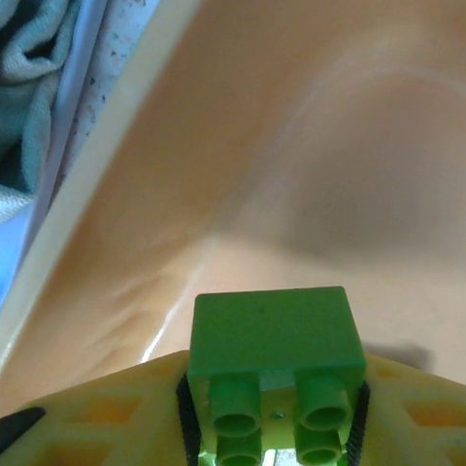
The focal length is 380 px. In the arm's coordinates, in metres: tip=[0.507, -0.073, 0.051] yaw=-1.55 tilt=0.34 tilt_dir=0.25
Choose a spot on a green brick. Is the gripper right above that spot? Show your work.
Green brick: pixel (278, 364)
Where the gripper would land: (273, 371)
Gap right in the picture ≈ 0.003 m
Gap up in the picture ≈ 0.013 m
Picture right, in the arm's axes = (cos(yaw), sin(yaw)) = (cos(-1.55), sin(-1.55)) = (0.021, -1.000)
Picture up, in the arm's axes = (-sin(yaw), cos(yaw)) = (1.000, 0.021)
Move = gap right × picture right + gap up × picture up = 0.003 × (0.021, -1.000) + 0.013 × (1.000, 0.021) = (0.013, -0.003) m
Target = tip + move = (0.507, -0.073) + (0.013, -0.003) = (0.520, -0.076) m
Distance to move = √(0.013² + (-0.003)²) = 0.013 m
Lined up (within 0.02 m)? 0.013 < 0.02, so yes
